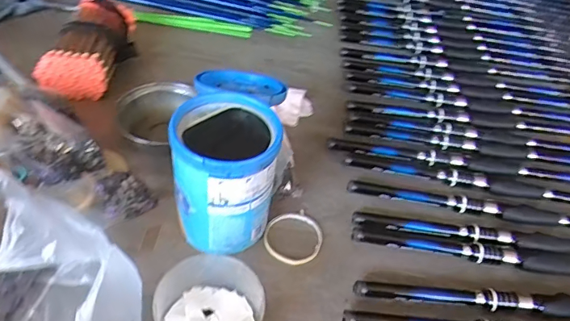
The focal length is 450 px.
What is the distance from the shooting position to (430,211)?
689 millimetres

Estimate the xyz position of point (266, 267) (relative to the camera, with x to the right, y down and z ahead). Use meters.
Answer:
(-0.024, 0.140, 0.595)

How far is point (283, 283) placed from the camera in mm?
581

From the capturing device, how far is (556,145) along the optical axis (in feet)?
2.80

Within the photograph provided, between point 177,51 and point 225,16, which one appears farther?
point 225,16

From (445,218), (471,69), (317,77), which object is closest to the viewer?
(445,218)

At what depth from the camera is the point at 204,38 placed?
95.3 centimetres

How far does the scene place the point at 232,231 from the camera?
0.56 metres

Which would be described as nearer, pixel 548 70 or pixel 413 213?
pixel 413 213

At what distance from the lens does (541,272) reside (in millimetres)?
632

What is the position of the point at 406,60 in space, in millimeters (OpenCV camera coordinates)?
(264, -217, 985)

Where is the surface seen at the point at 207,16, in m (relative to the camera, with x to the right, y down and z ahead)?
(-0.175, -0.327, 1.028)

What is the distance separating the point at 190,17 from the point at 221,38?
0.320 feet

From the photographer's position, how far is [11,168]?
589 mm

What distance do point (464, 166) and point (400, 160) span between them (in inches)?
4.32

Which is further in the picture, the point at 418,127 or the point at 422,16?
the point at 422,16

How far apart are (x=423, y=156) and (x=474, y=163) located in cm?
9.2

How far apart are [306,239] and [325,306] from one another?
4.03 inches

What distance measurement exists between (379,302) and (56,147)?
0.48 meters

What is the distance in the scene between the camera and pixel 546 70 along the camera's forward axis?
3.532 ft

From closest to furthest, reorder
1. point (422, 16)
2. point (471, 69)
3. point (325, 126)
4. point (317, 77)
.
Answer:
point (325, 126) → point (317, 77) → point (471, 69) → point (422, 16)

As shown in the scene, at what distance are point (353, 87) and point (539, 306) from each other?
19.25 inches

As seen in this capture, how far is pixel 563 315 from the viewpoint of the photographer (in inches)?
22.97
